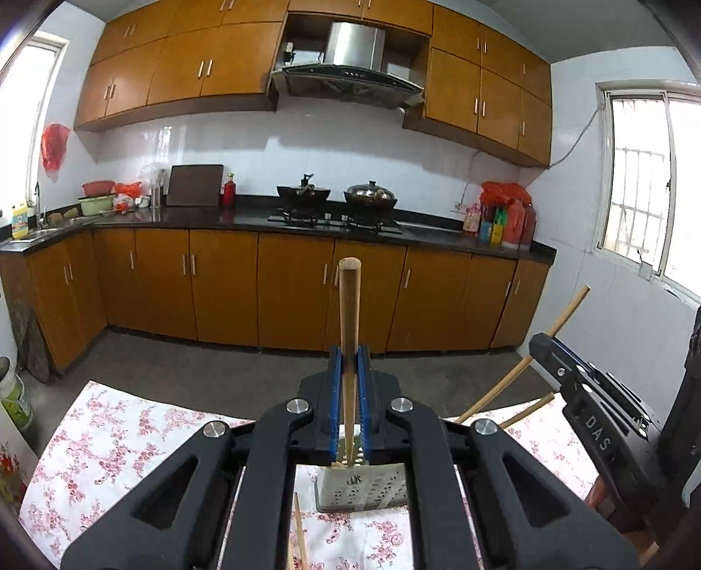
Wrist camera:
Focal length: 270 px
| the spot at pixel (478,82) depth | 48.8 in |
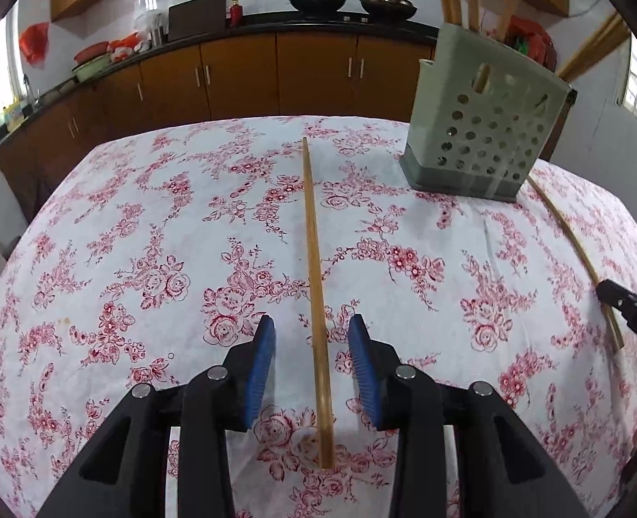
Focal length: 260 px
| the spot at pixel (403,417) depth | 2.6 in |
